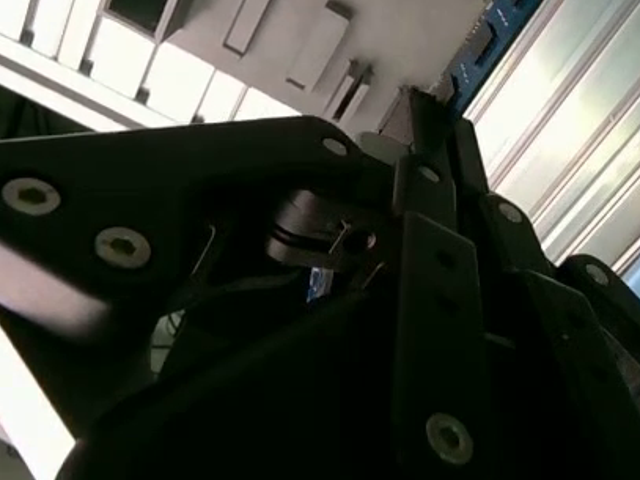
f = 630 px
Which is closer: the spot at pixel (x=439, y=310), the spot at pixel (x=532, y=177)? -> The spot at pixel (x=439, y=310), it seems.
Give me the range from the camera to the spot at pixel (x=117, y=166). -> Somewhere near 0.088 meters.
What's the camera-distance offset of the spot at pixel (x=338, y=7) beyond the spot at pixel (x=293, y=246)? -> I'd say 0.251 meters.
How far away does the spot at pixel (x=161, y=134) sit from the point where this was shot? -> I'd say 0.098 meters.
